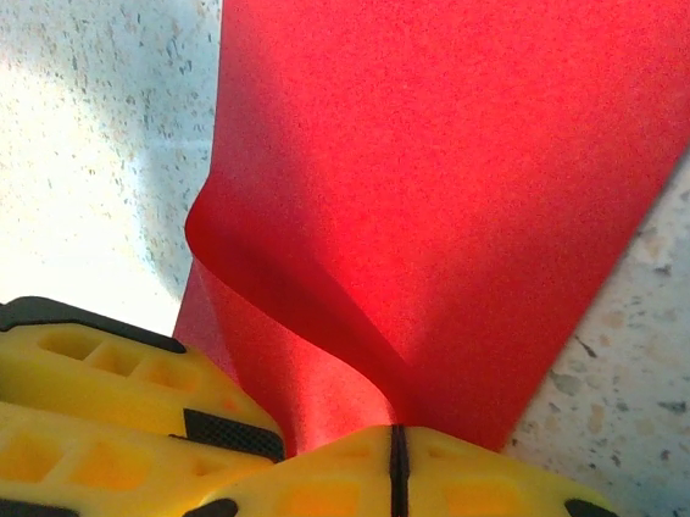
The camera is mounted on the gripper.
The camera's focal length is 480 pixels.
fingertips to the red sheet at (448, 148): 5.8 centimeters
